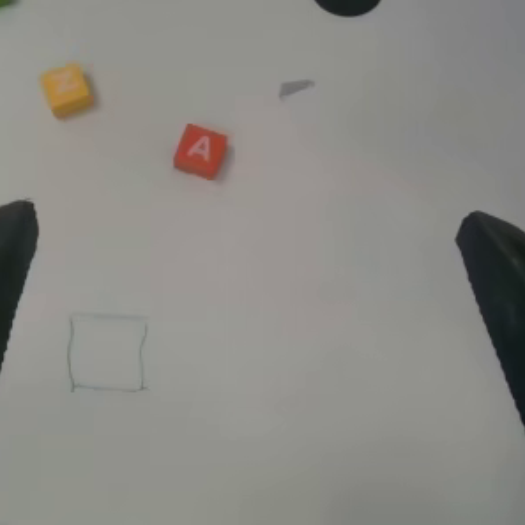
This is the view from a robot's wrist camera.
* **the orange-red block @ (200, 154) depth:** 397 millimeters
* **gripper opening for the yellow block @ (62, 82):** 30 millimeters
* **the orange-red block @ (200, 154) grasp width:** 33 millimeters
